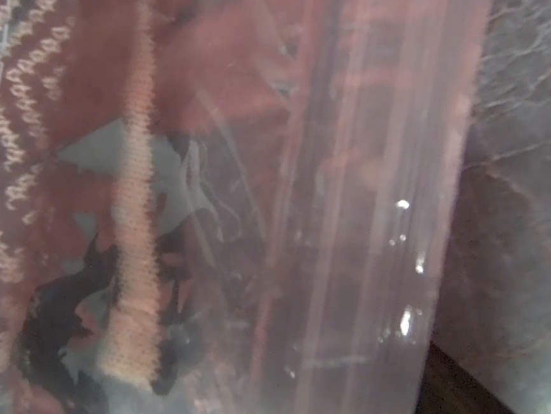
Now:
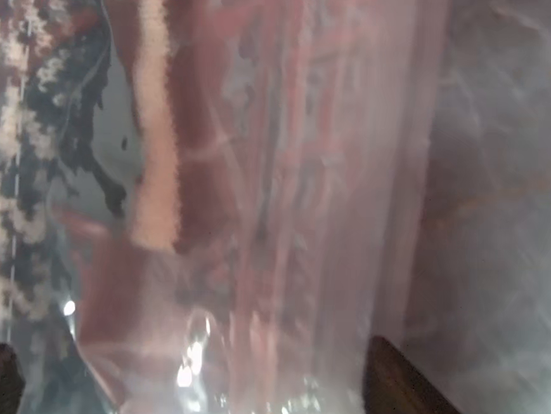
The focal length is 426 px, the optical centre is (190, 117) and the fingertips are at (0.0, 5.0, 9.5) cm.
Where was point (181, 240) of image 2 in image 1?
[160, 379]
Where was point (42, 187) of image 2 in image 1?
[7, 314]
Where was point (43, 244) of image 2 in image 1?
[5, 375]
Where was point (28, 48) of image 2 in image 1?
out of view
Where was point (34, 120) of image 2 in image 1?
[0, 241]
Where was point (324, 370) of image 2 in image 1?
out of view
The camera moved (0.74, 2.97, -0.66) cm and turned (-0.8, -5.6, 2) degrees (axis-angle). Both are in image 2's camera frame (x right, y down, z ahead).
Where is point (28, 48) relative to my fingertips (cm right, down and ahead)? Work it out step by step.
Same point in image 1: out of view, so can't triangulate
Depth ≈ 13.0 cm
Right of the camera = (x − centre x) × depth ÷ focal length = (28 − 190) × 13.0 ÷ 426 = -4.9 cm
Down from the camera = (y − centre y) × depth ÷ focal length = (48 − 117) × 13.0 ÷ 426 = -2.1 cm
From the fingertips = (right, down, depth) − fingertips = (-4.9, -2.1, 13.0) − (0.0, 5.0, 9.5) = (-4.9, -7.1, 3.5) cm
Between the fingers? no
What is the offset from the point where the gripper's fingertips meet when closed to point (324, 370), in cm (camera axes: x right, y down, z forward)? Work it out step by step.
Same point in image 1: out of view, so can't triangulate
Depth ≈ 10.9 cm
Right of the camera ≈ 3.5 cm
Down from the camera ≈ 6.0 cm
From the fingertips = (right, down, depth) − fingertips = (3.5, 6.0, 10.9) − (0.0, 5.0, 9.5) = (3.5, 1.0, 1.4) cm
Between the fingers? maybe
